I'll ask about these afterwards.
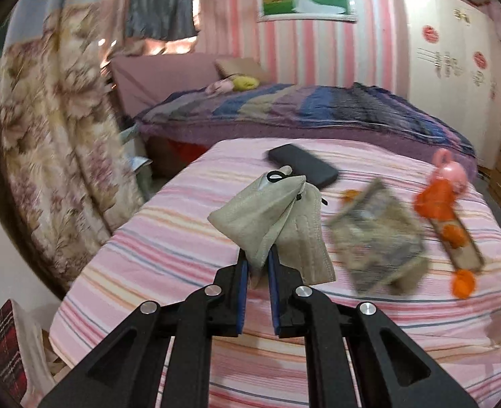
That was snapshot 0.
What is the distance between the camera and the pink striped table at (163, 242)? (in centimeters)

25.7 centimetres

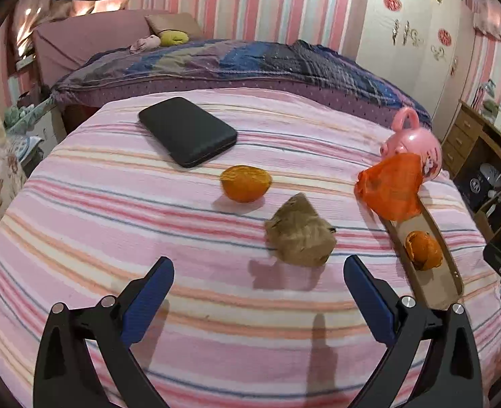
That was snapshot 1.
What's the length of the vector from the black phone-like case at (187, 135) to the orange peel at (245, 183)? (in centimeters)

10.7 centimetres

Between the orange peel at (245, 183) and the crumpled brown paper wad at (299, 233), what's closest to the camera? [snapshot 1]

the crumpled brown paper wad

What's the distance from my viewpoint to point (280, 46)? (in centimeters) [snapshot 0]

217.2 centimetres

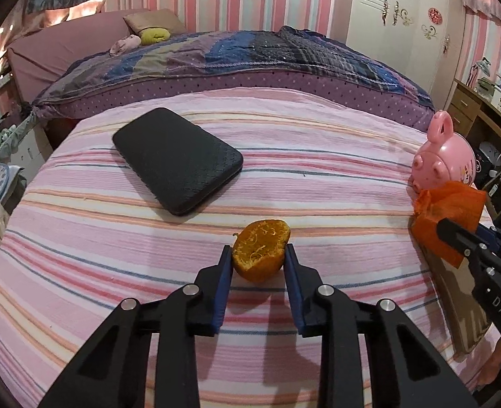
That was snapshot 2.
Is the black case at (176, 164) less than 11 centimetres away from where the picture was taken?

no

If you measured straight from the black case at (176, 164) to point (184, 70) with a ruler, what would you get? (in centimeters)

59.6 centimetres

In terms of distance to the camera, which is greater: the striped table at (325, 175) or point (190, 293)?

the striped table at (325, 175)

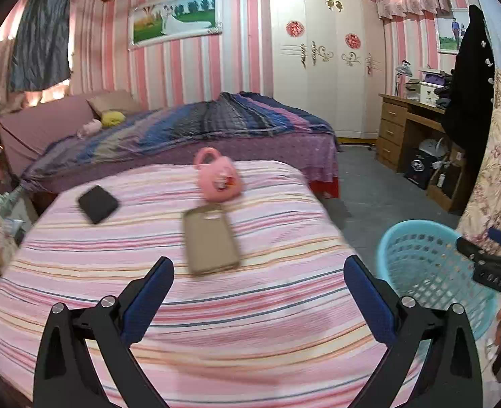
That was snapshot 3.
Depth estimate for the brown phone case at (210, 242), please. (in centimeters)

29.5 centimetres

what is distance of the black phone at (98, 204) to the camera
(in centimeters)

37.8 centimetres

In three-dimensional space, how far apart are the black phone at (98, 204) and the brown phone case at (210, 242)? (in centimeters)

30.4 centimetres

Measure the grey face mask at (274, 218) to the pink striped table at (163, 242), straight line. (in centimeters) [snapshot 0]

19.0 centimetres

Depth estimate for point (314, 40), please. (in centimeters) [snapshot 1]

184.3 centimetres

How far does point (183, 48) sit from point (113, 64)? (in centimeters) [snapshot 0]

94.5 centimetres

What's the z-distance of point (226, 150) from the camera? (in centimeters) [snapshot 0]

48.4 centimetres

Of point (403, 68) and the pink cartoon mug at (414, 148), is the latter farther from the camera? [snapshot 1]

no

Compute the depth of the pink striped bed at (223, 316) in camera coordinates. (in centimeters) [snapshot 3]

19.8 centimetres

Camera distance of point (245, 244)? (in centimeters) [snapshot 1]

15.2 centimetres

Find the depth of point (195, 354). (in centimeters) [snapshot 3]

15.7 centimetres

